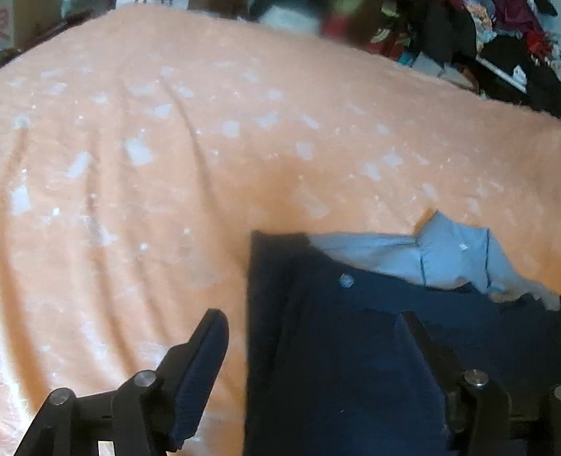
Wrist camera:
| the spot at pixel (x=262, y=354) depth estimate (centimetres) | 21.4 |
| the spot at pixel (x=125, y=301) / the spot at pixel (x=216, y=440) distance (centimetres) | 11.1 |
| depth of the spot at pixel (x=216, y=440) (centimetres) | 16.5 |
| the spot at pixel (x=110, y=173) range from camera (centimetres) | 28.2 |
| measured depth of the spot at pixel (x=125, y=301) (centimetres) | 20.4 |
